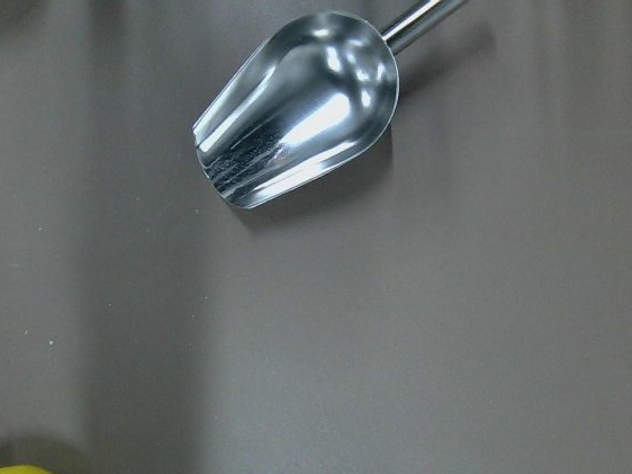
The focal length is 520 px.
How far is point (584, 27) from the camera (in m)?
0.368
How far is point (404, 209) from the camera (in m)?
0.373
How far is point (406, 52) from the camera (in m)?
0.372
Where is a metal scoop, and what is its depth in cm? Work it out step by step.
Position in the image: (310, 100)
Edges: (285, 25), (376, 139)
Size in the image = √((376 - 285)² + (139 - 25)²) = 146 px
Real size ≈ 9.4 cm
Depth = focal length · real size / size in the image = 520 · 9.4 / 146 = 33.5 cm
